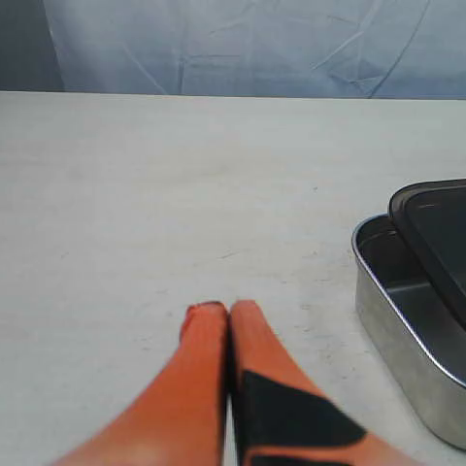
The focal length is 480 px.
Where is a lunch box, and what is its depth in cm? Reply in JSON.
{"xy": [418, 340], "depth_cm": 25.0}
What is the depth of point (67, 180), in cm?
48.6
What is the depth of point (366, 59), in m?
0.68
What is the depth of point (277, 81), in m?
0.70
